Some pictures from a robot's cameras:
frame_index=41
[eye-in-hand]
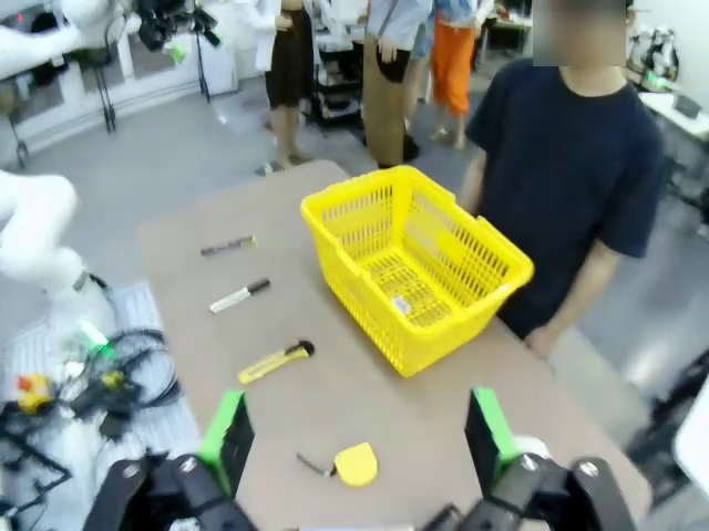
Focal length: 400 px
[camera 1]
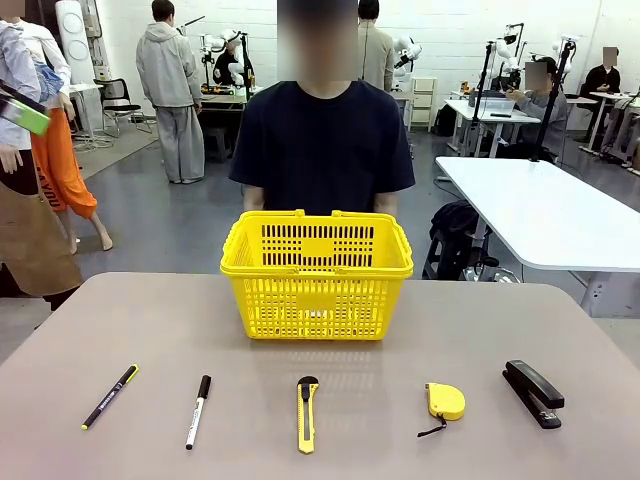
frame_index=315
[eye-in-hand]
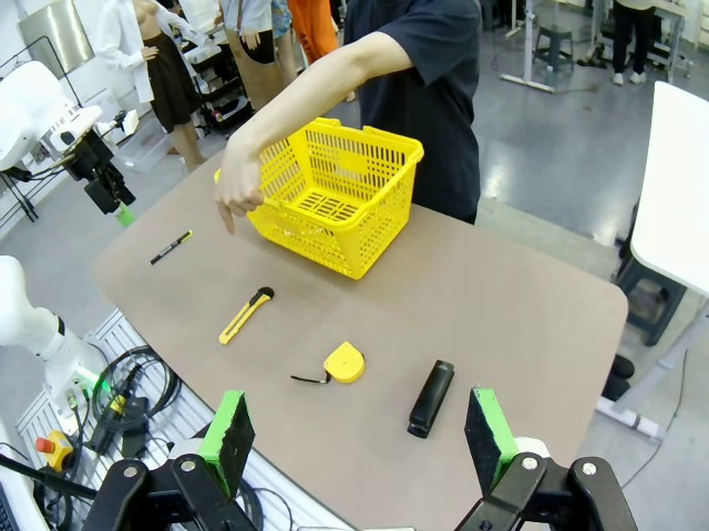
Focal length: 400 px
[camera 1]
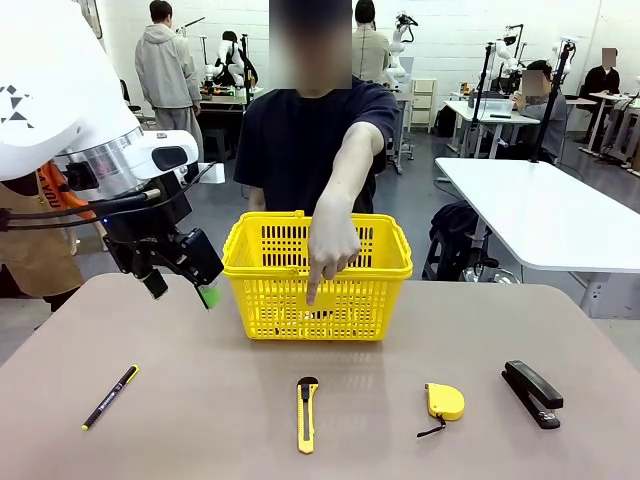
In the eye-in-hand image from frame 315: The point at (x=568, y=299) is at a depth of 2.2 feet.
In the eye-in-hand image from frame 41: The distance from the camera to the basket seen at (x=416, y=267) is 2.8 feet.
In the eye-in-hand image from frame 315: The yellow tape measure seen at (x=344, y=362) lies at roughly 2.1 feet from the camera.
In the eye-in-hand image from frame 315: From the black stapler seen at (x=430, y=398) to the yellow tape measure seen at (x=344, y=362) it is 0.5 feet.
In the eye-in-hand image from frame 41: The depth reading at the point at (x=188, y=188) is 8.5 feet.
